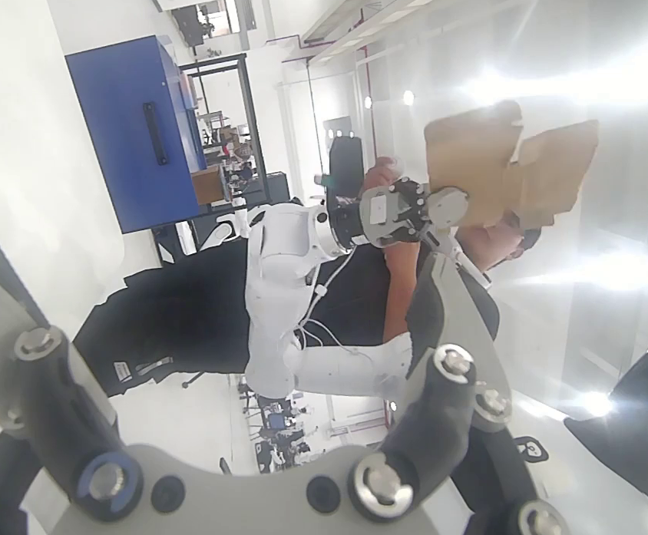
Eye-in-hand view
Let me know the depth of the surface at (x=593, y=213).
5.08 m
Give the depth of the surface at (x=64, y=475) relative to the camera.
0.06 m
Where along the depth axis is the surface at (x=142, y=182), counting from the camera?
0.77 m
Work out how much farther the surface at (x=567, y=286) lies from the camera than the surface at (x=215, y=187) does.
4.31 m
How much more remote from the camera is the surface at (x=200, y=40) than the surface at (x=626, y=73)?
2.32 m
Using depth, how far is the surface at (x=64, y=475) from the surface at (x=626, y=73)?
5.94 m
